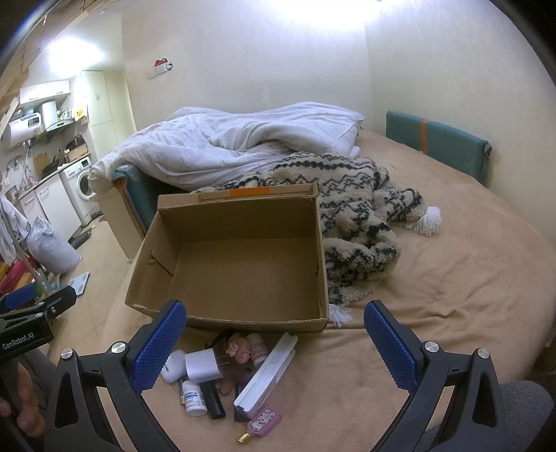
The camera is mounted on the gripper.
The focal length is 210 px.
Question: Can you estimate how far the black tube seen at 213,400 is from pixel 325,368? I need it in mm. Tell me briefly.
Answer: roughly 152 mm

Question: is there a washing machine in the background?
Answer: yes, on the left

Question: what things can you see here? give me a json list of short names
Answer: ["cardboard box", "white duvet", "patterned fuzzy blanket", "long white box", "small white box", "black tube", "small pink and blue item", "brown sheet", "washing machine", "blue gripper fingers"]

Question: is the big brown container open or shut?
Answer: open

